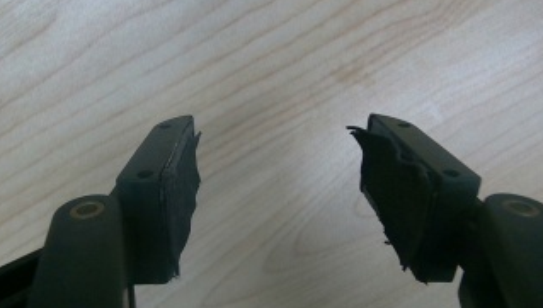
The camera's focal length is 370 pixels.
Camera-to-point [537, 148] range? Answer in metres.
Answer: around 0.166 metres
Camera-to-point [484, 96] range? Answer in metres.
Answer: around 0.160 metres
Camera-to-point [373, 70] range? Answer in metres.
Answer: around 0.154 metres
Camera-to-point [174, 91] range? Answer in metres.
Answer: around 0.147 metres
